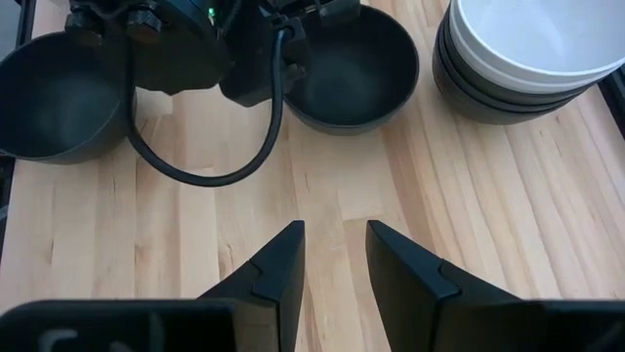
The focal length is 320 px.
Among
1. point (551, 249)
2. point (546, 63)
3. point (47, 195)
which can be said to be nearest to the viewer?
point (546, 63)

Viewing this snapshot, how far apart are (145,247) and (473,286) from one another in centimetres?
36.2

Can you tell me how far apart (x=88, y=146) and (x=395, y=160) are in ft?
1.075

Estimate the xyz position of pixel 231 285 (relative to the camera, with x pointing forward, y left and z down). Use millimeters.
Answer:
(63, 16, 21)

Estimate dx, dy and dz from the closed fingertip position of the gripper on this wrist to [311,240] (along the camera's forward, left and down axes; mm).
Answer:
(238, 9, 49)

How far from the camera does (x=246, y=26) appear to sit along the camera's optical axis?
210mm

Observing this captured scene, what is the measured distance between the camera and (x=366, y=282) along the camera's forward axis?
0.333m

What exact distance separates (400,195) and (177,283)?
0.860 feet

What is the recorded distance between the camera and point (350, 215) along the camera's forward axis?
0.354 meters

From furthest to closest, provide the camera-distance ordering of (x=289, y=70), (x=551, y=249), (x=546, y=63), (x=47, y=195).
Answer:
(x=47, y=195) > (x=551, y=249) > (x=546, y=63) > (x=289, y=70)

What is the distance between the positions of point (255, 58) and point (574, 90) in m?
0.266

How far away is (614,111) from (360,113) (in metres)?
0.308

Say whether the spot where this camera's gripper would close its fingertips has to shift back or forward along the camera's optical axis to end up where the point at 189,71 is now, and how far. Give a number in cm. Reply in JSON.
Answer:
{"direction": "forward", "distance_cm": 7.3}

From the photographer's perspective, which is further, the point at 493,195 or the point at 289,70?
the point at 493,195

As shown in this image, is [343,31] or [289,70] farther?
[343,31]

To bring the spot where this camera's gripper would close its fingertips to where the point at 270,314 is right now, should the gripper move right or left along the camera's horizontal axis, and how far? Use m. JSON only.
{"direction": "left", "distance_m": 0.017}

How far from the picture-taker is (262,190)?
36.5cm

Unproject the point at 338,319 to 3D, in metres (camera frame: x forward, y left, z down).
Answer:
(0.324, -0.029, 0.144)

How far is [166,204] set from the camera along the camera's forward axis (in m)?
0.363

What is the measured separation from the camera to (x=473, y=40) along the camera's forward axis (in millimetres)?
266

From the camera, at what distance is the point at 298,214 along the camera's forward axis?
13.99 inches

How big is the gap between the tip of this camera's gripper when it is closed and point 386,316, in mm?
31

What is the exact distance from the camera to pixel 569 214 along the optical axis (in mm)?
348

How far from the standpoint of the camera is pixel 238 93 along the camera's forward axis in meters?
0.225

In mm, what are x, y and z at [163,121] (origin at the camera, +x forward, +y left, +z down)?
(394, 182, -70)

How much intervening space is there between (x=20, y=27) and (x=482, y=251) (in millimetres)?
666
